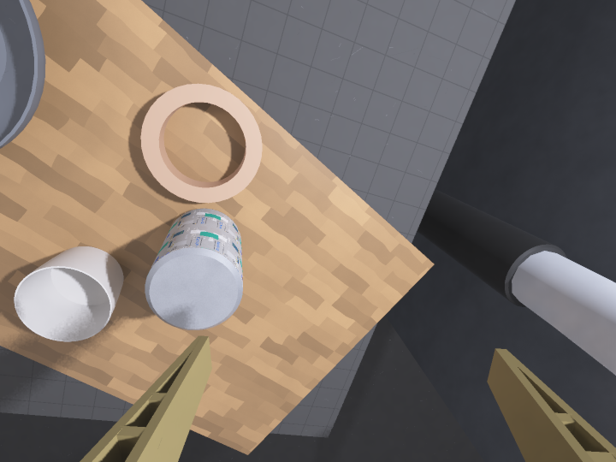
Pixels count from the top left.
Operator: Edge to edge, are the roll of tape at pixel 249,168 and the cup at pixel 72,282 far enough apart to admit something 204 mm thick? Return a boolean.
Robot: False
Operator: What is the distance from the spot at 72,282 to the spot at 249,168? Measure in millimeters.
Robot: 219 mm.
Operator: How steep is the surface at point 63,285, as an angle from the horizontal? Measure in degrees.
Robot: 0°.
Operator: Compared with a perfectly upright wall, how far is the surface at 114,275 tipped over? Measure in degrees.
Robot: 5°.
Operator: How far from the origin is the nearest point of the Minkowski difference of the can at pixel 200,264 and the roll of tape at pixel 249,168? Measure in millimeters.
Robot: 11 mm.
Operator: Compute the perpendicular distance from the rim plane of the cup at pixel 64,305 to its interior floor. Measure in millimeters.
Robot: 53 mm.
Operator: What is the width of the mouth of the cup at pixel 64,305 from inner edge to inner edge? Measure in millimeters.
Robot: 75 mm.
